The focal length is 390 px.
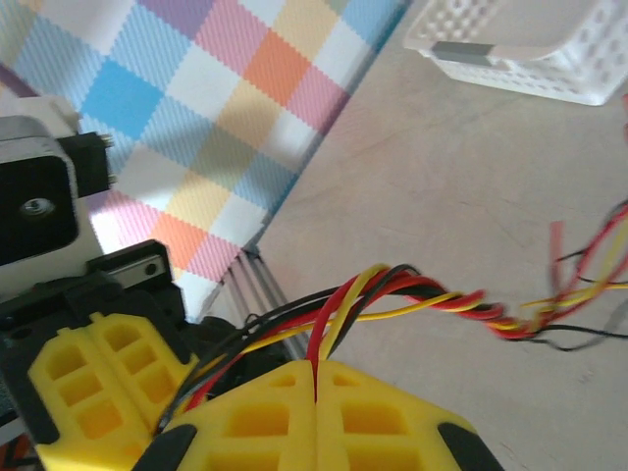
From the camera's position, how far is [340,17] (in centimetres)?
64.4

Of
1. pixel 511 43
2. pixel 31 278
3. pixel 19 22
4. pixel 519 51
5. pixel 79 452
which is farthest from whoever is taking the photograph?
pixel 19 22

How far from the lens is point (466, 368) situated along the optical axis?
12.06 inches

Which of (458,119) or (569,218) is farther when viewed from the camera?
(458,119)

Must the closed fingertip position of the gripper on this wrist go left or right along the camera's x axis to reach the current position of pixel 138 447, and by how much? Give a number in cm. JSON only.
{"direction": "left", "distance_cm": 5.1}

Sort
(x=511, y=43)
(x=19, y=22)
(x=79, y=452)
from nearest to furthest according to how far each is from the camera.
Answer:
(x=79, y=452)
(x=511, y=43)
(x=19, y=22)

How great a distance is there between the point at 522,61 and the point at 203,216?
0.55 meters

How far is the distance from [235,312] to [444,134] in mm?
432

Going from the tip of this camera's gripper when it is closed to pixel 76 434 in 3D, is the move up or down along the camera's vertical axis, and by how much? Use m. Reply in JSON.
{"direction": "down", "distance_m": 0.022}

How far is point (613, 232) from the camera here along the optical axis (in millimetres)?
265

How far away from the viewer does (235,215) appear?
71.5cm

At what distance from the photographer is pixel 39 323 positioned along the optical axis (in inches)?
5.39

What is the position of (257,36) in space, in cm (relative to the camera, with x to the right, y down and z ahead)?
(-8.2, -31.7, 60.8)

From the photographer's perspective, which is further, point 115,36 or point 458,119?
point 115,36

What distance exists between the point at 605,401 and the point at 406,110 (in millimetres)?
390

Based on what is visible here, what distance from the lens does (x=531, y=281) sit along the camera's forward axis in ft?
0.97

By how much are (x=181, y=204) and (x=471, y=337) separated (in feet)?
1.71

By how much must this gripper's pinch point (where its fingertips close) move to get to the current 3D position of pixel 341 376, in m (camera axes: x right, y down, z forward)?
(0.005, -0.006, -0.011)

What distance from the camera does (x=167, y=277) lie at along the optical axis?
0.19 metres

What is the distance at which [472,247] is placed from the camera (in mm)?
348

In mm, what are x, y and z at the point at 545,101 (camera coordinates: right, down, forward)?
(216, -124, 350)

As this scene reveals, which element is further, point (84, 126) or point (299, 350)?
point (84, 126)

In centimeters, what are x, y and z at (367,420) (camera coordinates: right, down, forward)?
(1.1, 3.4, 7.2)

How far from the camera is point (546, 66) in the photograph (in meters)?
0.29

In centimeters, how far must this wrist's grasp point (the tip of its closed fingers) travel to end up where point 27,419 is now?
8.6

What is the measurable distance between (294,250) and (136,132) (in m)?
0.31

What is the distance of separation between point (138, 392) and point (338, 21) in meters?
0.67
